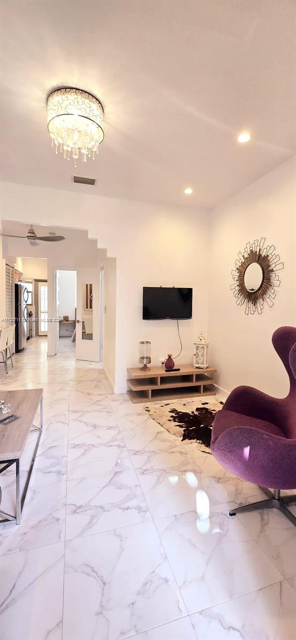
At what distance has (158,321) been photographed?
4.04m

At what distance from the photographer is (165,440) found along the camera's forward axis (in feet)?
8.38

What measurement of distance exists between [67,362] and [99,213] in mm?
3317

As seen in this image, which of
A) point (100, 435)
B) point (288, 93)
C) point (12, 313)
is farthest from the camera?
point (12, 313)

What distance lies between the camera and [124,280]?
382cm

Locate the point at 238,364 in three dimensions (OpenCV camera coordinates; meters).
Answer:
(1.17, 0.57, 3.48)

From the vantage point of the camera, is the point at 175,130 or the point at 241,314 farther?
the point at 241,314

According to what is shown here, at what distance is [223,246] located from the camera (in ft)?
12.6

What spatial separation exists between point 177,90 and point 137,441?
2820 mm

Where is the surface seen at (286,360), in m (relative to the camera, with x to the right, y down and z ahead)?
(1.04, 0.30, 2.02)

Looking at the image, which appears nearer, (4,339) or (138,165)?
(138,165)

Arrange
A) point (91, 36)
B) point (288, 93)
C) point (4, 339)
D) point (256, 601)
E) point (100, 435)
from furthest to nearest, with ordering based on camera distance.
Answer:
point (4, 339)
point (100, 435)
point (288, 93)
point (91, 36)
point (256, 601)

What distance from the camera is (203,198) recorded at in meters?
3.70

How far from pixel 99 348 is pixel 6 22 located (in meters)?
4.87

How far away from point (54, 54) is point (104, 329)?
3909mm

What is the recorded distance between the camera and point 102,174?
301 cm

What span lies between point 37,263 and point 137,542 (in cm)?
792

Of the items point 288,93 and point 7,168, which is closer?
point 288,93

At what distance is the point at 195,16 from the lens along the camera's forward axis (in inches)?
53.9

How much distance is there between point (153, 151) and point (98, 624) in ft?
10.5

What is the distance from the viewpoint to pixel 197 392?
3.92 metres

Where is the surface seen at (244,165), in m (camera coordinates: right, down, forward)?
(1.00, -1.61, 2.79)

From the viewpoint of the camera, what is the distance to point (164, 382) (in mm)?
3973
